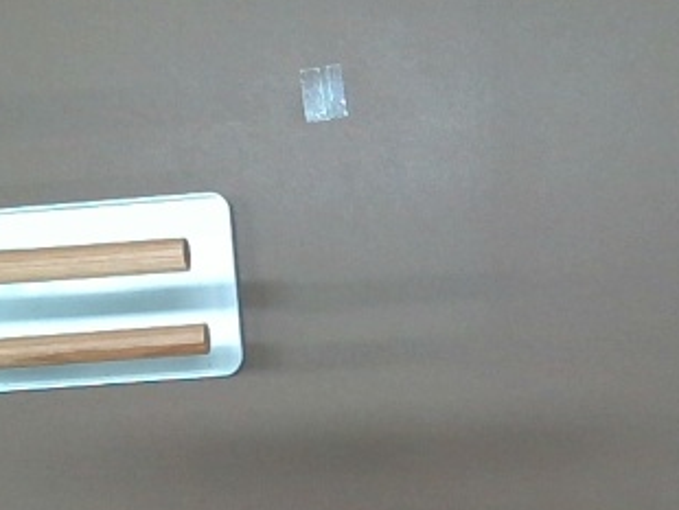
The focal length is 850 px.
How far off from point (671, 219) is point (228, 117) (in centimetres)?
26.0

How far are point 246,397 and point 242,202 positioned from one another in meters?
0.113

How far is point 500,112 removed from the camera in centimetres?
49.1

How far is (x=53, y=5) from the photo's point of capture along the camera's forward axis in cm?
49.9

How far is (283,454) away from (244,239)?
12.8cm

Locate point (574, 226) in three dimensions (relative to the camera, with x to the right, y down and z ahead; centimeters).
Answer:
(13.5, -1.6, 48.9)

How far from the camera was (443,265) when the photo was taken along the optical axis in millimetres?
492

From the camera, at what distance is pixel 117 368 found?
19.47 inches

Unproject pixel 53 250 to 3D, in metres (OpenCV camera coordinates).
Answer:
(-0.122, -0.001, 0.366)

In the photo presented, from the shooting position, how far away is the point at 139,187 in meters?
0.497

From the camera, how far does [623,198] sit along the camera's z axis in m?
0.489

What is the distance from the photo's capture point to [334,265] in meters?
0.493

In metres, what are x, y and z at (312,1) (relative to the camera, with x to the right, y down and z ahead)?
(-0.015, -0.141, 0.494)

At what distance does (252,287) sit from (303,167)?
0.075 m

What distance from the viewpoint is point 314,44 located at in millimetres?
494

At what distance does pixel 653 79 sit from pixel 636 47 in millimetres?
21

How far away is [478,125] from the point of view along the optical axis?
0.491 meters

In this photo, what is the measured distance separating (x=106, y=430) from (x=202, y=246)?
0.124 meters
